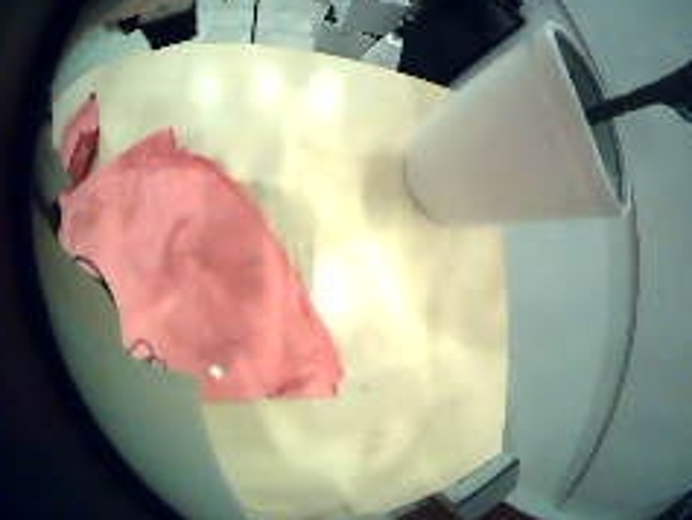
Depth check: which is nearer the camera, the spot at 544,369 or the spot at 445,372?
The spot at 445,372.

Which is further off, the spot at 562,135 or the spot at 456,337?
The spot at 456,337.

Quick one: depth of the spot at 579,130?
5.6 centimetres.

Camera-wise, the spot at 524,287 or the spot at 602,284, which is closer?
The spot at 602,284.

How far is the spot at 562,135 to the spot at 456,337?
29.6 centimetres.

